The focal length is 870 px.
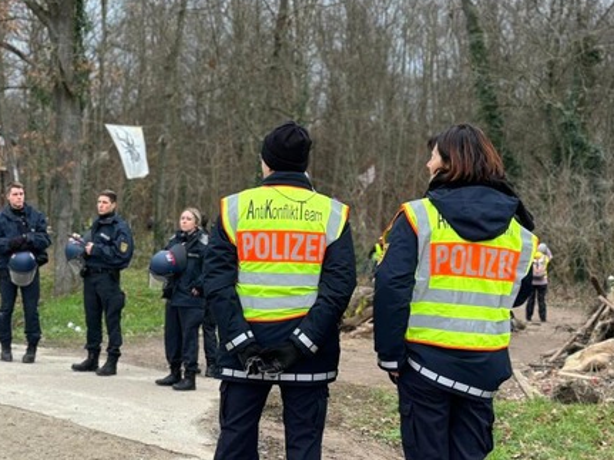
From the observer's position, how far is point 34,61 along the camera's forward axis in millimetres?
17854

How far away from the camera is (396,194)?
35.0 meters

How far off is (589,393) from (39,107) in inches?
895

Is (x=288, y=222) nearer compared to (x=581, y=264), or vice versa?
(x=288, y=222)

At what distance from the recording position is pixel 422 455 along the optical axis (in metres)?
3.88

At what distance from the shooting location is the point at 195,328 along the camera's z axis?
354 inches

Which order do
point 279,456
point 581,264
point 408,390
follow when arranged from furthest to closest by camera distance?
1. point 581,264
2. point 279,456
3. point 408,390

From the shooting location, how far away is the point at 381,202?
34.2 meters

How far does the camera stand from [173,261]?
8.93 metres

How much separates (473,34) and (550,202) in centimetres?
692

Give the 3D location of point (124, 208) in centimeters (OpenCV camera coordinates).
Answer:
(-748, -88, 3534)

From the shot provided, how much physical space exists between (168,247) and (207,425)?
2462 millimetres

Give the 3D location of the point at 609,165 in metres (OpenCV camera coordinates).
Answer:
(10.00, -2.12, 29.54)

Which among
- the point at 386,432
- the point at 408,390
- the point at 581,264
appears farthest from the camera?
the point at 581,264

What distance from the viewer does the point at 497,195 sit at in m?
4.05

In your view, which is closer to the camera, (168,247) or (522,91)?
(168,247)

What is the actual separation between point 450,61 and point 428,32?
5.34 ft

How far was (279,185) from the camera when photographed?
4239 millimetres

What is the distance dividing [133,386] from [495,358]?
5.84m

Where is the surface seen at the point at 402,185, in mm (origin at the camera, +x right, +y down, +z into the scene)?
(3828, -1776, 35335)

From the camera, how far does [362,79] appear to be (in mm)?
34791

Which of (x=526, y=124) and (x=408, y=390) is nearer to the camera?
(x=408, y=390)

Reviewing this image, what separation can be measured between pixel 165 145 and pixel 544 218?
11.8 m
